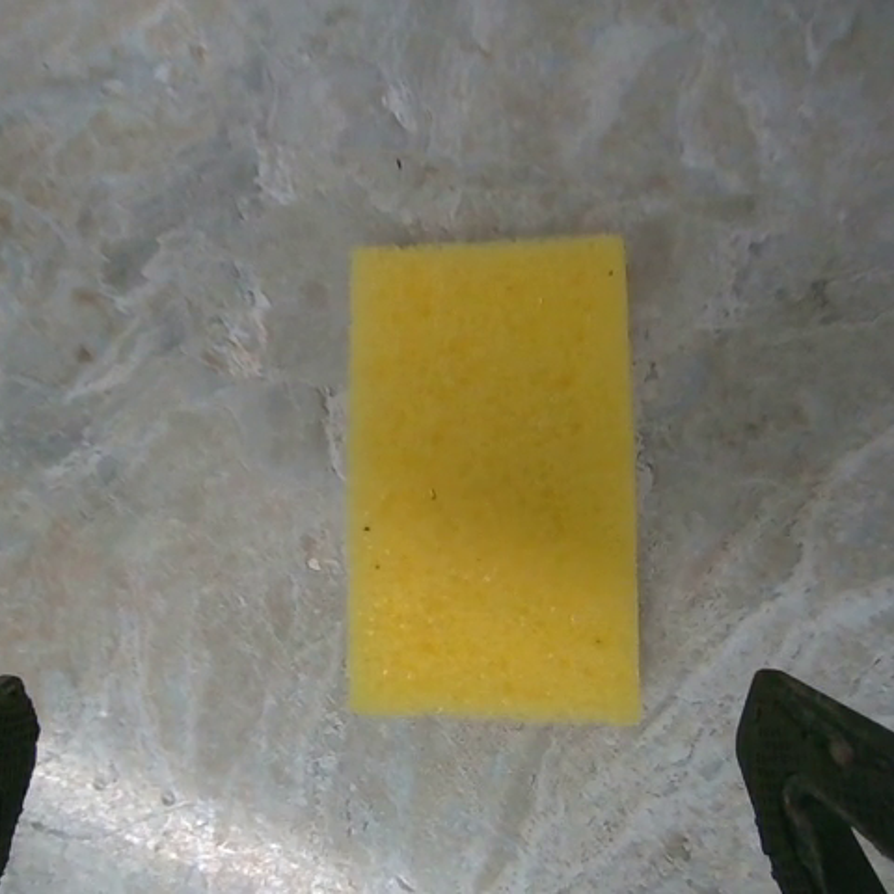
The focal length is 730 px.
Does the yellow sponge at (x=496, y=595) surpass 0.05 metres in width?
yes
How big is the yellow sponge at (x=496, y=595) along its longest side? A rough figure will do.
I'd guess 0.11 metres.
